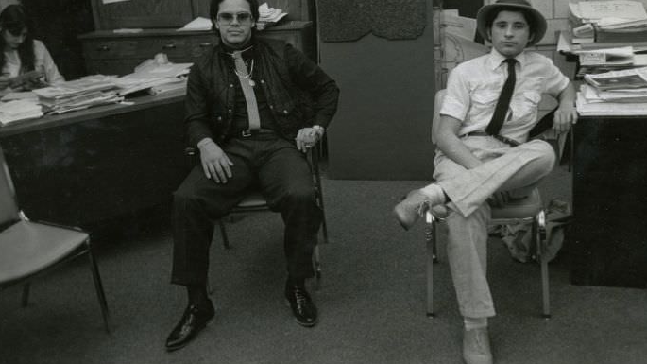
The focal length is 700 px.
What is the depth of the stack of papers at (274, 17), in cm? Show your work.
Edges: (258, 14), (287, 14)
Actual size ≈ 16.5 cm
Size in pixels = 287 - 258 = 29 px
Distance from the camera = focal length × actual size / size in pixels = 700 × 16.5 / 29 = 398.3 cm
